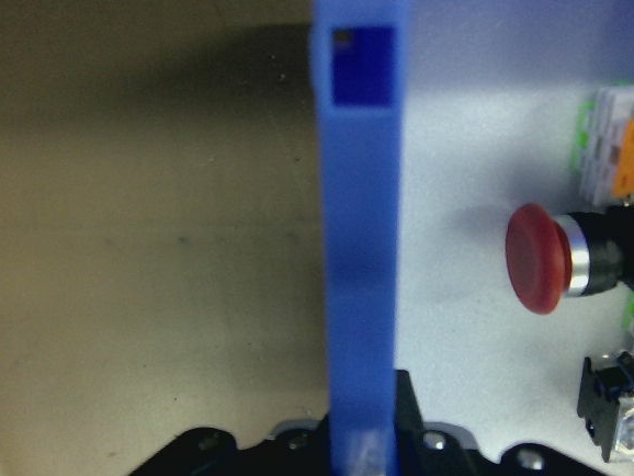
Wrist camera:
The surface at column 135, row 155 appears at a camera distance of 26 cm.
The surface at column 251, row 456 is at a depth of 11 cm.
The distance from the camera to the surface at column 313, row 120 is 25 cm.
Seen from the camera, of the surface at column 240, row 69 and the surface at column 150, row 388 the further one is the surface at column 150, row 388.
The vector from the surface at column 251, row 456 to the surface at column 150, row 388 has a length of 23 cm.
